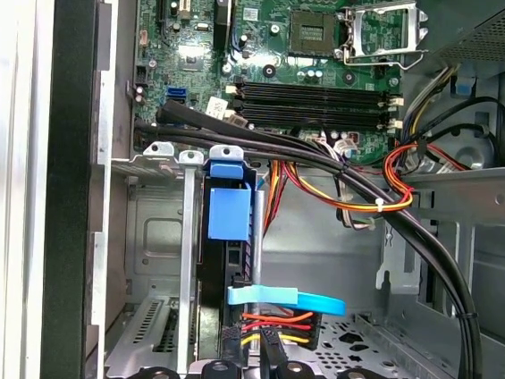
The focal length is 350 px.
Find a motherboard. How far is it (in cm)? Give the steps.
Location: (245, 53)
Opposite edges: (136, 60), (399, 75)
Apparent size = sqrt((399 - 136)**2 + (75 - 60)**2) = 263 px
Actual size ~ 24.5 cm
Depth = focal length * actual size / apparent size = 350 * 24.5 / 263 = 32.6 cm
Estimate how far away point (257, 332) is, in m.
0.187
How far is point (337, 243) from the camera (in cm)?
34.9
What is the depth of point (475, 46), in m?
0.281
